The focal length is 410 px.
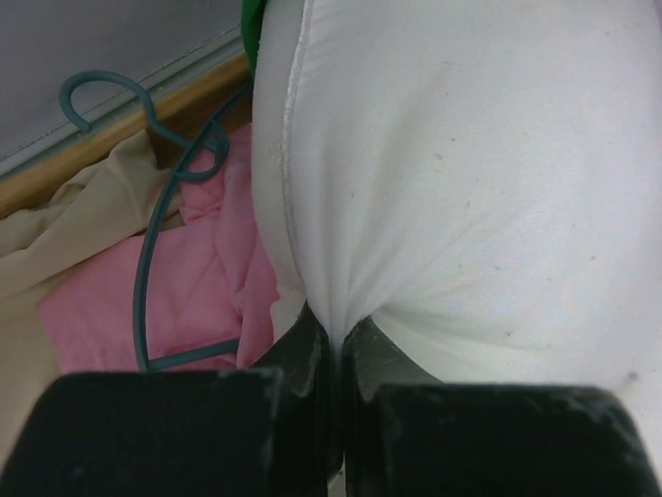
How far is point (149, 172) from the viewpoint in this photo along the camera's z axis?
28.1cm

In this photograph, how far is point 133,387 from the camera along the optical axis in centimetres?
3.4

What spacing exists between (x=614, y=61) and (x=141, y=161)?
0.284 meters

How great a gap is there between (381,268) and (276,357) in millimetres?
55

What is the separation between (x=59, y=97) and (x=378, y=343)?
0.984 ft

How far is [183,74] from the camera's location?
0.354 metres

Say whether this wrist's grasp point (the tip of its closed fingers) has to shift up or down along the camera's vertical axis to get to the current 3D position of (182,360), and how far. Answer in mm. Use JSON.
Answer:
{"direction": "down", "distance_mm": 45}

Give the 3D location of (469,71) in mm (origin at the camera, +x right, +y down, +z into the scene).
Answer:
(53, -71, 161)

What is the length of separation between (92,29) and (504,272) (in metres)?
0.306

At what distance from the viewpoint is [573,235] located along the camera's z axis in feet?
0.566

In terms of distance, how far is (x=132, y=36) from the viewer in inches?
12.07

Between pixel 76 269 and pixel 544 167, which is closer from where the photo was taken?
pixel 544 167

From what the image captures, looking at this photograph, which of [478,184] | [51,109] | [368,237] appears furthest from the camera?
[51,109]

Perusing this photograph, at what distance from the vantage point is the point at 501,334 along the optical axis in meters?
0.158

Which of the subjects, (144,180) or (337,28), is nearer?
(337,28)

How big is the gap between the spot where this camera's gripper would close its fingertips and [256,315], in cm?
10.8

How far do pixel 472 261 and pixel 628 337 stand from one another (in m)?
0.101

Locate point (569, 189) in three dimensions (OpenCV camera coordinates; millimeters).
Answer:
(100, -25, 172)

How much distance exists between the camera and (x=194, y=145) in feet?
1.010

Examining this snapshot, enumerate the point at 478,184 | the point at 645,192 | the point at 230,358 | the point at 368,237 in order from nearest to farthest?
the point at 368,237 < the point at 478,184 < the point at 645,192 < the point at 230,358

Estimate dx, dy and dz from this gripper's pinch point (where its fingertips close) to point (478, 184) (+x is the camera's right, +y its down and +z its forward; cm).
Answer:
(5.4, -4.4, 0.7)

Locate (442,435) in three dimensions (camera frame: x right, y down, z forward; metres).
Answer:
(0.008, 0.014, 0.031)

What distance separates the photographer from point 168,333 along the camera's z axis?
0.238 meters

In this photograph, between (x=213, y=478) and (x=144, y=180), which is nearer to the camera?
(x=213, y=478)

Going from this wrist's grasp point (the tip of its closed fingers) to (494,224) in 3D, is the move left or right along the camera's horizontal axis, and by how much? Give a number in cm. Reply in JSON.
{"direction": "right", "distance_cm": 6.1}

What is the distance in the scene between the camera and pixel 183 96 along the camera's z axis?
314mm

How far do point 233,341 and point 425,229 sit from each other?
0.481 ft
